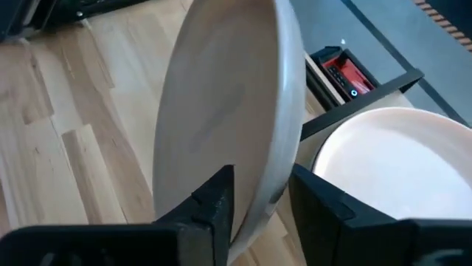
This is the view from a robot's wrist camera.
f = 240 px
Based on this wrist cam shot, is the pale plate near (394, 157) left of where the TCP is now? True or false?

False

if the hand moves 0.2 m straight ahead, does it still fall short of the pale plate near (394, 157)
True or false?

False

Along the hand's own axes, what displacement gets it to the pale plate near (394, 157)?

0.133 m right, 0.043 m down, 0.105 m forward

